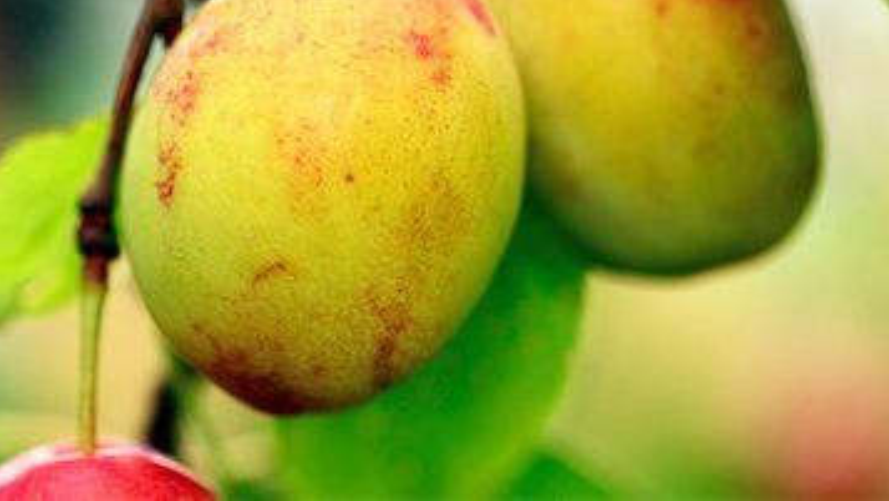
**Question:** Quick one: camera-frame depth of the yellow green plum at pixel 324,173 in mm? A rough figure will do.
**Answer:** 208 mm

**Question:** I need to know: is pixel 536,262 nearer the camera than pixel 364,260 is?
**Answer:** no

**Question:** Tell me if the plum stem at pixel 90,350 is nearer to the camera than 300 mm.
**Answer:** yes

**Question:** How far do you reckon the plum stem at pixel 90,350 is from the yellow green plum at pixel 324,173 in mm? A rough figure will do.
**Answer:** 31 mm

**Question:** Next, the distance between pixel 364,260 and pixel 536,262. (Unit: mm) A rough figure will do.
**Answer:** 47 mm

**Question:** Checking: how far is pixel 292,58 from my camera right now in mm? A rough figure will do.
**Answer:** 211 mm

